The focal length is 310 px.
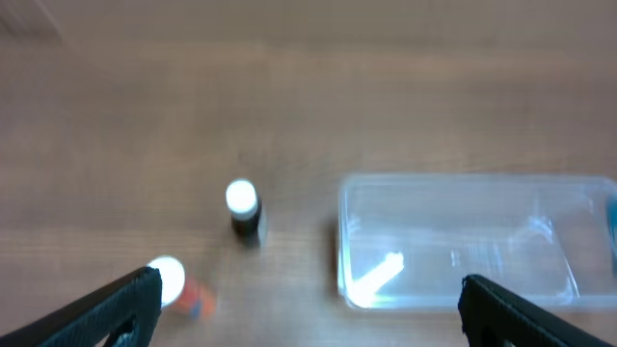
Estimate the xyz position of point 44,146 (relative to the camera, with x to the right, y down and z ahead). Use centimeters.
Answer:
(-38.8, -4.0, 45.3)

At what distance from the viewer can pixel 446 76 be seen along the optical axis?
21.96 inches

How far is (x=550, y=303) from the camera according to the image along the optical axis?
0.37 meters

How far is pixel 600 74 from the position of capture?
575 millimetres

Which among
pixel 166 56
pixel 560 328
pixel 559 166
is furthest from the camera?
pixel 166 56

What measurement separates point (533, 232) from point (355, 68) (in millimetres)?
373

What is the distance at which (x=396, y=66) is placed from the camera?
56.4 centimetres

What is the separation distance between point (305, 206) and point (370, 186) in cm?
9.7

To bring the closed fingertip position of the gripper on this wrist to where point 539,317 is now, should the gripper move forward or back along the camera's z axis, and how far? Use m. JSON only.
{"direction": "back", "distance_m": 0.029}

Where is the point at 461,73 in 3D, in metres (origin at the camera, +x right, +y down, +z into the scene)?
(0.273, -0.182, 0.562)

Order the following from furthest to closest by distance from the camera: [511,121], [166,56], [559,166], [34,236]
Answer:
[166,56] → [511,121] → [559,166] → [34,236]

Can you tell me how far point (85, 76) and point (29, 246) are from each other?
0.29 metres

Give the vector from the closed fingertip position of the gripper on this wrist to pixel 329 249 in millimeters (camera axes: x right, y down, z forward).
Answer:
(25, 61, 300)

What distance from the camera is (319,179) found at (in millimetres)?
444

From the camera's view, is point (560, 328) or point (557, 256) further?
point (557, 256)

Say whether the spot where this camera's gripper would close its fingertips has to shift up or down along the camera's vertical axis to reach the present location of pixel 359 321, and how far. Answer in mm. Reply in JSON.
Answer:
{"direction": "down", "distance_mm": 134}

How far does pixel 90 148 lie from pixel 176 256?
8.77 inches

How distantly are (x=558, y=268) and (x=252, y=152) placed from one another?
43.5 cm

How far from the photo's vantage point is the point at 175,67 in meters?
0.54

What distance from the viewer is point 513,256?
40.0 cm

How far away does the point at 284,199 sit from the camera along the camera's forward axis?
0.43 m

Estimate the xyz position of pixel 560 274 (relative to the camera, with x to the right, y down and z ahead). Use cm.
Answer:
(31.7, 12.6, 39.1)

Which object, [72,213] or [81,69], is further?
[81,69]

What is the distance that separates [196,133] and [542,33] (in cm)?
66.2

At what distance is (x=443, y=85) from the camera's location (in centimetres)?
54.7

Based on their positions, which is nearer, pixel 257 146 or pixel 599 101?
pixel 257 146

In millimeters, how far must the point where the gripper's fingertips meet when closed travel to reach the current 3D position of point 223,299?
305
